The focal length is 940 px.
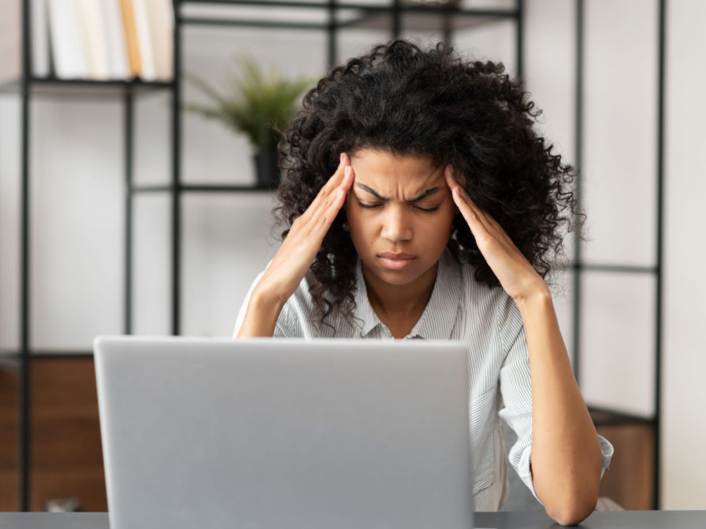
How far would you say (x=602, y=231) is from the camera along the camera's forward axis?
2.97 m

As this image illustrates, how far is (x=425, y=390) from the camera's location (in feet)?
3.06

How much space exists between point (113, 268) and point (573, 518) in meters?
2.03

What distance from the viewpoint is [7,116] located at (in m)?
2.78

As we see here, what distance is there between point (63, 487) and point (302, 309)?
1.66 meters

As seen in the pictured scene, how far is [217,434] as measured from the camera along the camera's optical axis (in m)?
0.93

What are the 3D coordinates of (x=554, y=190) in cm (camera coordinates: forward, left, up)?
(161, -34, 13)

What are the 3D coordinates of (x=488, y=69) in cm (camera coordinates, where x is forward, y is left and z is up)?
(153, -22, 32)

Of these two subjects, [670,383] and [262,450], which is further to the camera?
[670,383]

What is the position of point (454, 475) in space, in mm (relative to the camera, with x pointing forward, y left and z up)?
(950, -102, -213)

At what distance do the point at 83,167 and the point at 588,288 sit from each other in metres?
1.64

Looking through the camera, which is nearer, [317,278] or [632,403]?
[317,278]

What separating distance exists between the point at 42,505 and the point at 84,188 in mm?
967

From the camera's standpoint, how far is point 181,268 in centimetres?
294

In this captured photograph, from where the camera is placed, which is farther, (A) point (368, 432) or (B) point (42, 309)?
(B) point (42, 309)

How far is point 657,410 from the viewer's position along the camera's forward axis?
107 inches

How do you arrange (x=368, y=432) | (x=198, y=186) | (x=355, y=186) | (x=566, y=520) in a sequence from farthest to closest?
1. (x=198, y=186)
2. (x=355, y=186)
3. (x=566, y=520)
4. (x=368, y=432)

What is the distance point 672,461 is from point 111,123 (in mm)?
1971

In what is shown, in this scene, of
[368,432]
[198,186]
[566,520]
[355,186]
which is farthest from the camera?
[198,186]

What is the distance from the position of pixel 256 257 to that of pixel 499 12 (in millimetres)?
1073

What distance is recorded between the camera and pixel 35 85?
8.27 feet

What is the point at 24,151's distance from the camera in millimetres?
2564

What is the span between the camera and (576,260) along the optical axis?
293 centimetres
